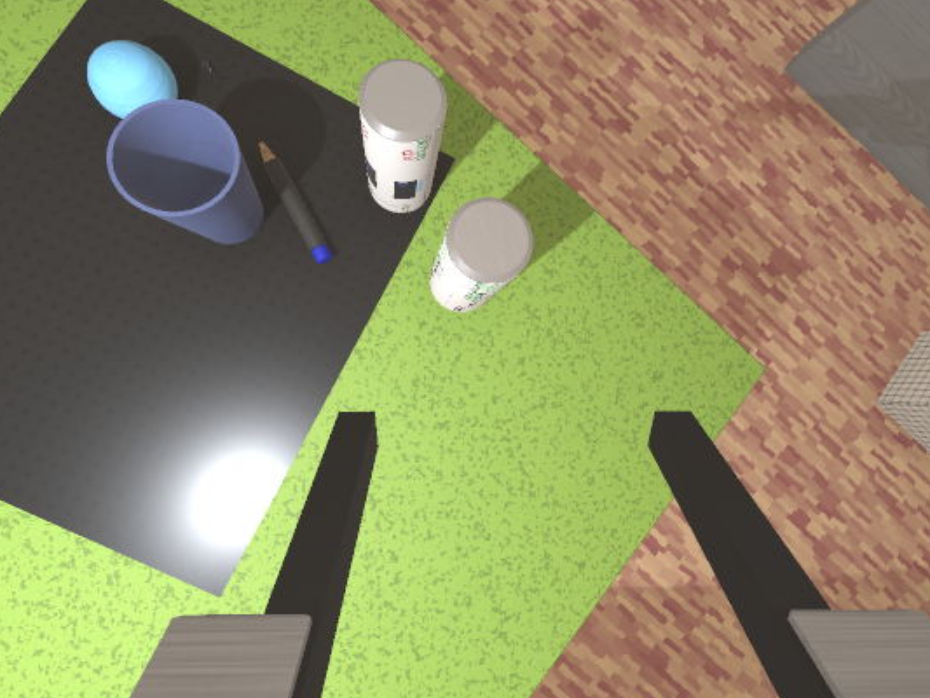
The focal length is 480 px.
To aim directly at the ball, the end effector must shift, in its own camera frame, up.
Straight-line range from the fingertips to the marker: 339 millimetres.
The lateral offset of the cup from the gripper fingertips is 215 millimetres left.
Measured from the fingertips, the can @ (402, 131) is 227 millimetres away.
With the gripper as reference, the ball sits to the left.
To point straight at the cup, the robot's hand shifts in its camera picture up.
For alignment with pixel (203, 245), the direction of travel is left.
